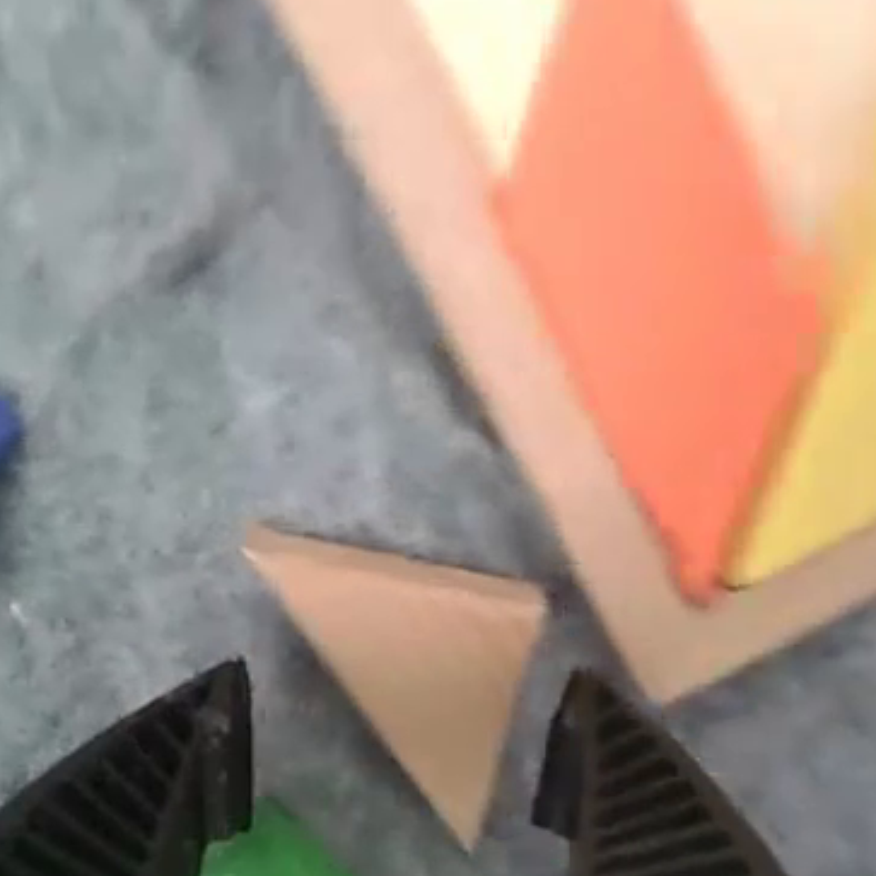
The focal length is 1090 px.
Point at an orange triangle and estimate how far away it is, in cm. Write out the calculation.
Pixel: (669, 285)
Edges: (546, 317), (769, 214)
Size in pixels = sqrt((769 - 546)**2 + (317 - 214)**2) = 246 px
Actual size ~ 2.6 cm
Distance = focal length * actual size / size in pixels = 1090 * 2.6 / 246 = 11.5 cm
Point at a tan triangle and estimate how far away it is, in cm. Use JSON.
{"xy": [423, 640], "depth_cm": 12.5}
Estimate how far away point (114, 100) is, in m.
0.113
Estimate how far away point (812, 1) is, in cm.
11.3
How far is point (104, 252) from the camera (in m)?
0.108
